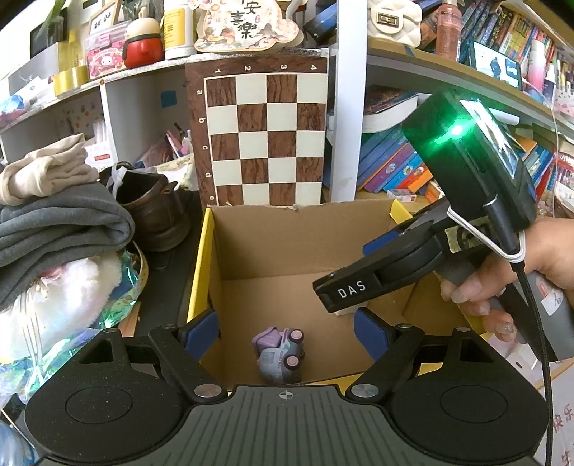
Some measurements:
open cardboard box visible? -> Yes
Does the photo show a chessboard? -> Yes
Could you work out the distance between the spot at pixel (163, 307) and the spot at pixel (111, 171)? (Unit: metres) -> 0.207 meters
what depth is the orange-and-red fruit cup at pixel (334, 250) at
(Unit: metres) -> No orange-and-red fruit cup visible
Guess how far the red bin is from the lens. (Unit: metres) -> Red bin not visible
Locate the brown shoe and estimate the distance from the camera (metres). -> (154, 212), 0.304 meters
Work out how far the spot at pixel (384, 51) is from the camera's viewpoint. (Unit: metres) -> 0.307 meters
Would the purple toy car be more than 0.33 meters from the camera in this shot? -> No
